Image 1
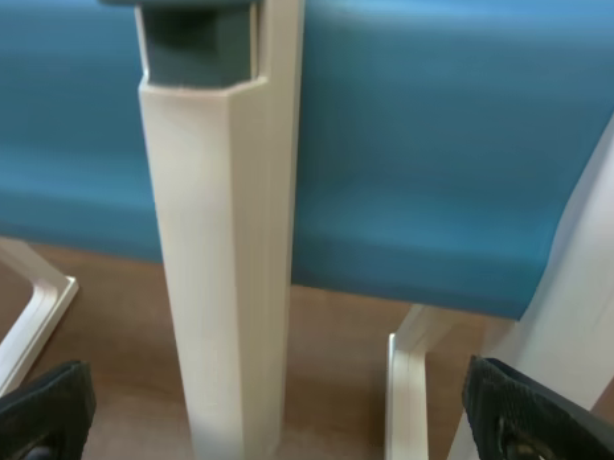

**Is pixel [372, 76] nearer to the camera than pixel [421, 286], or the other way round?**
pixel [372, 76]

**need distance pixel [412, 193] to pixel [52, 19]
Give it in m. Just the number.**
0.095

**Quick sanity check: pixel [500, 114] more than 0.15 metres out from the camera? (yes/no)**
No.

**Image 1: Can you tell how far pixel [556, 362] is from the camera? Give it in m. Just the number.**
0.107

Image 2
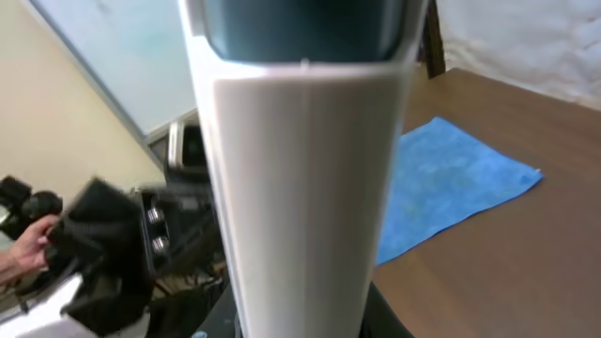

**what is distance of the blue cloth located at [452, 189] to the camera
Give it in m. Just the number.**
0.552

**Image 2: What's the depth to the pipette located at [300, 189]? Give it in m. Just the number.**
0.055

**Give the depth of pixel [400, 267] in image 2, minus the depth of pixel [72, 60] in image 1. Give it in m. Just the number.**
0.379

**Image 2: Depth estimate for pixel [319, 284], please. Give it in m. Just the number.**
0.066

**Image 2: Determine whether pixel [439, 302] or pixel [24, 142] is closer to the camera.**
pixel [439, 302]

